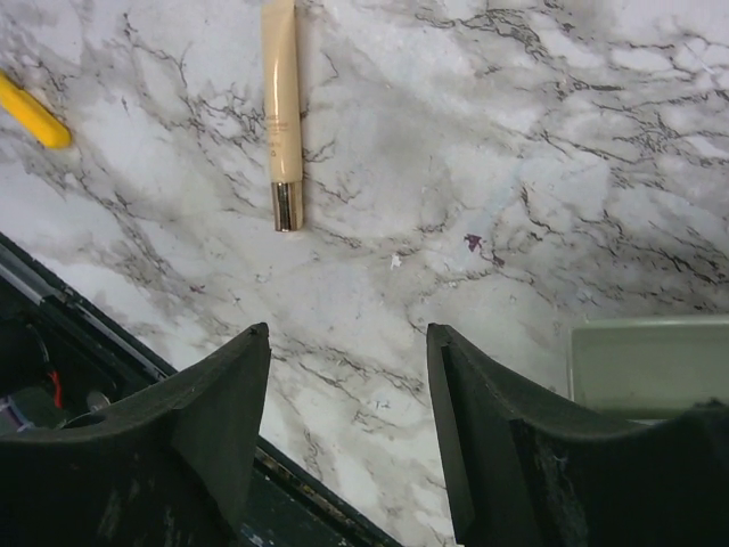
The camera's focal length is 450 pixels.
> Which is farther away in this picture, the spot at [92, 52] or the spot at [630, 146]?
the spot at [92, 52]
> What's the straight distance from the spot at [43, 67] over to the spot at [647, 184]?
approximately 0.404m
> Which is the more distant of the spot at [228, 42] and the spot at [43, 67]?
the spot at [43, 67]
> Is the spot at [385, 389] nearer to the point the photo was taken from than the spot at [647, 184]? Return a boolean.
false
